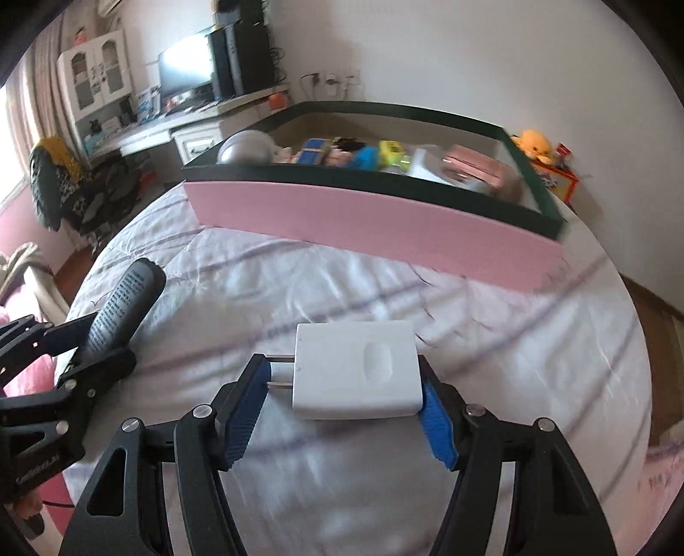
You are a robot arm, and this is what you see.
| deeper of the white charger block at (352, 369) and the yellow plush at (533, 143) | the yellow plush |
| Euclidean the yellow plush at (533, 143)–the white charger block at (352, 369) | 115.6cm |
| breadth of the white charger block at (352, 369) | 4.6cm |
